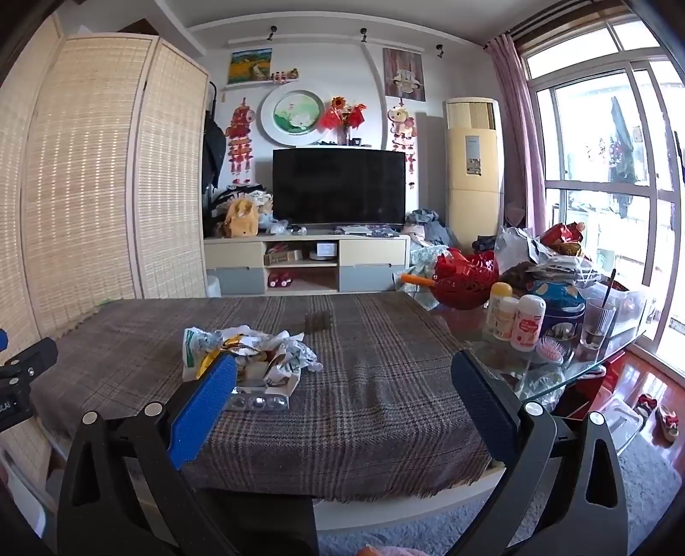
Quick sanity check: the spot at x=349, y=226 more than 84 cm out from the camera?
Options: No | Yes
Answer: Yes
